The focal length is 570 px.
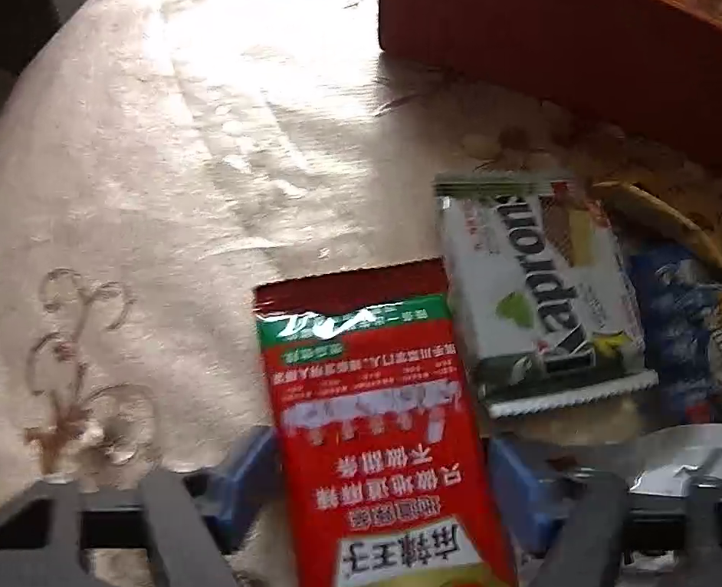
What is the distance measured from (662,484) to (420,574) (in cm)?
7.3

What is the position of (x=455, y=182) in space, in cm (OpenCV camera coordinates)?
(3.2, -3.8, 19.1)

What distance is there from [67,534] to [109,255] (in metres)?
0.14

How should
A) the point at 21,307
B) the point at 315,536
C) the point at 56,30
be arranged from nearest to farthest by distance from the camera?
the point at 315,536 < the point at 21,307 < the point at 56,30

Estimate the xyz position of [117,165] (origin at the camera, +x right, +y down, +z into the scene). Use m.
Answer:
(-0.096, -0.051, 0.208)

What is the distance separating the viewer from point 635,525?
0.09 m

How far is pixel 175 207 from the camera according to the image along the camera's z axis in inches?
7.84

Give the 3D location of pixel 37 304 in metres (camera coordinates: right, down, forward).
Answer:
(-0.115, 0.003, 0.180)

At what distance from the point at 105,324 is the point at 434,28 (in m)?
0.17

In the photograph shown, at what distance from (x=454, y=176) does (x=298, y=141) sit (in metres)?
0.06

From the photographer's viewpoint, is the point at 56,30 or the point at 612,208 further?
the point at 56,30

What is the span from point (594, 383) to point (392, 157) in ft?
0.36

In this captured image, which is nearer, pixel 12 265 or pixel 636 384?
pixel 636 384

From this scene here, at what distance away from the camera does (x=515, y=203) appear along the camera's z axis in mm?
184

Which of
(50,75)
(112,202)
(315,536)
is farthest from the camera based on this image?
(50,75)

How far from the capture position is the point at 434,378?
15.2 cm

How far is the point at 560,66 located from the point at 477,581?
193mm

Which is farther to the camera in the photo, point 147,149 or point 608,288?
point 147,149

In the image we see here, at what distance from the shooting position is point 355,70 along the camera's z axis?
235 millimetres

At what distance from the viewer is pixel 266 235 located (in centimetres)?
19.4

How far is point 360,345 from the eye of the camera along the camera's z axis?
15.5cm

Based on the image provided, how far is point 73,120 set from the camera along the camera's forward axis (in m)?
0.22

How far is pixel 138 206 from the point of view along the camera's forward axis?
0.653 ft
